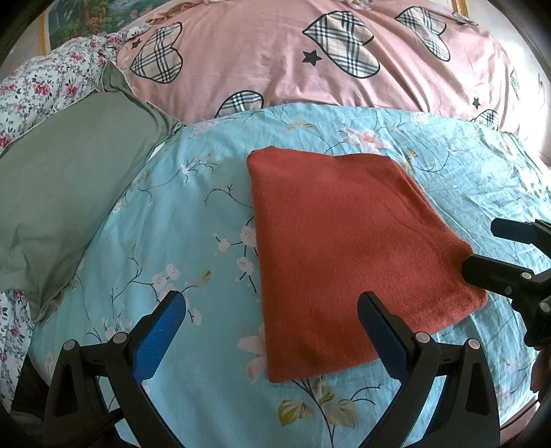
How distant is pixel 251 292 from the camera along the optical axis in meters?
0.223

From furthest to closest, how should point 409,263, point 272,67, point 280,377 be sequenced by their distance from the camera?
point 272,67
point 409,263
point 280,377

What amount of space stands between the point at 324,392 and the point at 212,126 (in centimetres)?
56.1

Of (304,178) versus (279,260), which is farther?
(304,178)

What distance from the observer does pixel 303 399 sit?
0.457ft

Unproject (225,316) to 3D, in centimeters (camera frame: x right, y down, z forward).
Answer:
(-4.7, 8.7, 20.6)

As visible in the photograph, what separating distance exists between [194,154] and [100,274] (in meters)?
0.309

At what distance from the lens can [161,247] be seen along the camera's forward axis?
0.923ft

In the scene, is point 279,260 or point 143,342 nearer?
point 143,342

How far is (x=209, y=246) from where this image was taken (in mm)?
274

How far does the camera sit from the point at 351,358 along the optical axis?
145 millimetres

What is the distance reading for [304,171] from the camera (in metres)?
0.286

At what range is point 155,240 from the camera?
0.963 ft

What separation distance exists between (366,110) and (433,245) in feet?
1.380

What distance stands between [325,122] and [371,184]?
0.260 metres

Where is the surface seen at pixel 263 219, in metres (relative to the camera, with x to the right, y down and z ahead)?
(-0.008, -0.014, 0.231)

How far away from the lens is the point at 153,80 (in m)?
0.429

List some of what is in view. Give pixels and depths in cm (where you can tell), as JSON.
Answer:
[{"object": "green pillow", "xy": [69, 193]}, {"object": "rust-red cloth", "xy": [344, 248], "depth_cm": 20.2}, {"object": "blue floral sheet", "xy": [179, 214], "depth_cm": 32.3}]
